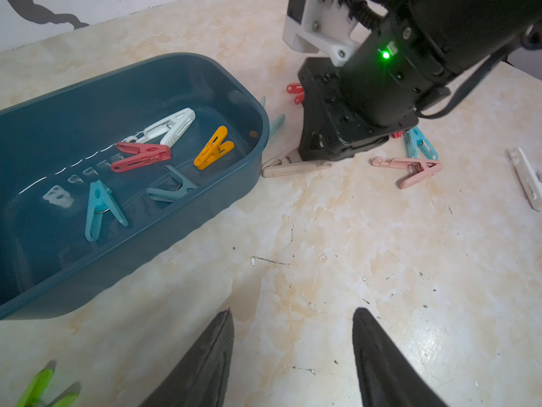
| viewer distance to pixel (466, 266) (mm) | 205 |
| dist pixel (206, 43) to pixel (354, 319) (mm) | 423 |
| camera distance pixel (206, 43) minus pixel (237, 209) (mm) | 137 |
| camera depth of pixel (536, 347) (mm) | 175 |
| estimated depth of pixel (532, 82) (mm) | 340 |
